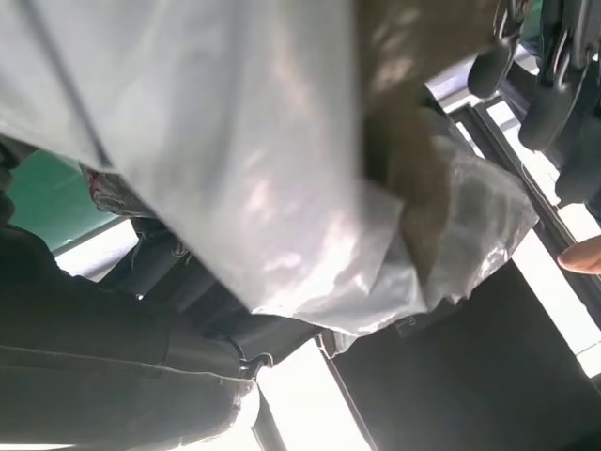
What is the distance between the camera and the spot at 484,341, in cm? Depth: 27.4 centimeters.
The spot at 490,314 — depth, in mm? About 279 millimeters.
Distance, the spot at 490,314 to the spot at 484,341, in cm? That's roughly 1.9 centimeters.
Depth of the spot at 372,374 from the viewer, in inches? Roughly 10.8 inches.
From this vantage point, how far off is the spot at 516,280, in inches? The depth is 11.2 inches.
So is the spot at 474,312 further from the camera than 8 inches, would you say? Yes.
